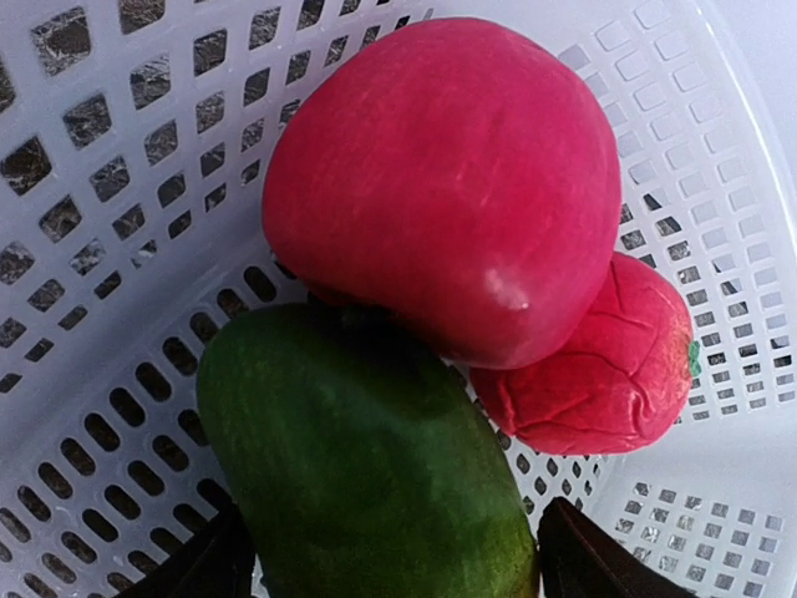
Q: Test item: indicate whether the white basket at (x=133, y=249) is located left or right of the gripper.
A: left
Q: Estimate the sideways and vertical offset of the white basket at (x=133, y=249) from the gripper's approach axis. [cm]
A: left: 5.4, up: 6.6
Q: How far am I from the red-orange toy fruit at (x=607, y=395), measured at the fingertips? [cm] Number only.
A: 5.9
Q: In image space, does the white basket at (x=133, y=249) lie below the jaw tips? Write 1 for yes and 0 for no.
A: 0
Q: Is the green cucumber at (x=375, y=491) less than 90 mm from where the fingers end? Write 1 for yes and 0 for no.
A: 1
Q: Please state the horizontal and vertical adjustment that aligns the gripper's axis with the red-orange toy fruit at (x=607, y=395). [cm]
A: right: 5.0, up: 2.9
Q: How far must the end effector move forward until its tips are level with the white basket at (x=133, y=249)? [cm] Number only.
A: 1.1
